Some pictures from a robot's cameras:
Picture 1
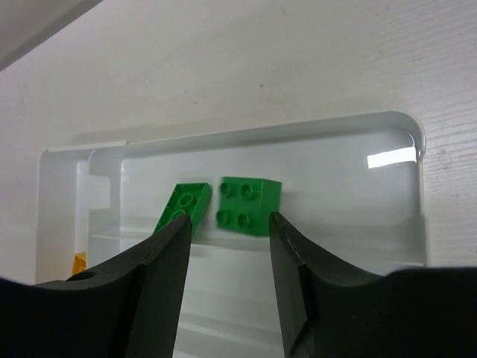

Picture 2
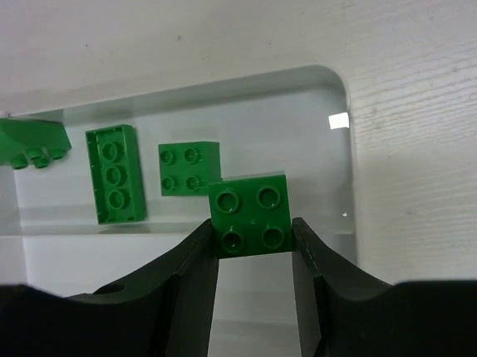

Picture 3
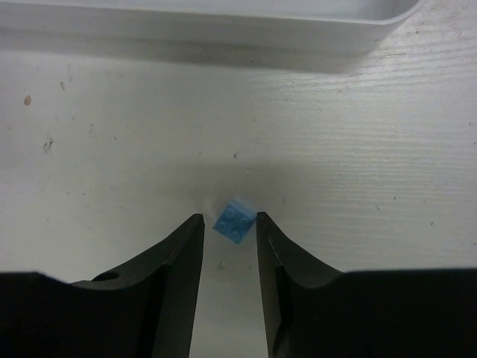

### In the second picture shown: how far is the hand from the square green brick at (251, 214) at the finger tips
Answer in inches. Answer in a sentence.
I estimate 0.7 inches.

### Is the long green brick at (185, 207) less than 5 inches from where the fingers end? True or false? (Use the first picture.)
True

